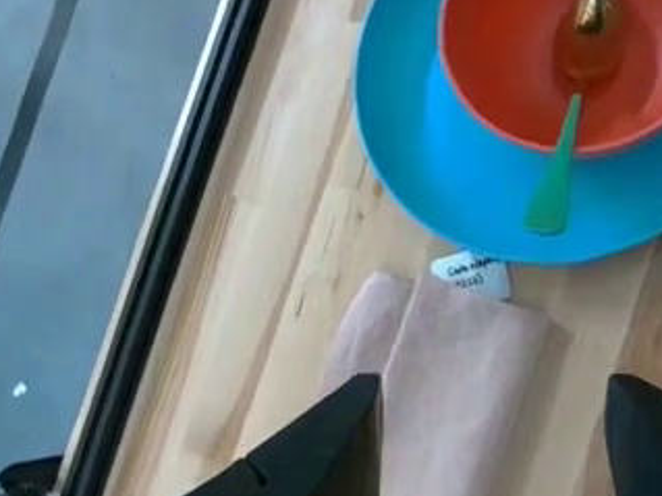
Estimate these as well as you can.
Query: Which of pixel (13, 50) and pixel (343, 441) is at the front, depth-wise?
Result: It's pixel (343, 441).
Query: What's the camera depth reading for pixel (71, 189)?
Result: Looks like 6.1ft.
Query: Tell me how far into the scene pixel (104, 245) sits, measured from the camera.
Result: 5.9ft.
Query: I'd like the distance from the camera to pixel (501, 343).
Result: The depth is 1.3ft.
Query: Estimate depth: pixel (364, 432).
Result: The depth is 0.3ft.
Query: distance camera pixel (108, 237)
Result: Estimated at 5.9ft.
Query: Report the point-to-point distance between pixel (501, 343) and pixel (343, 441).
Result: Approximately 1.1ft.
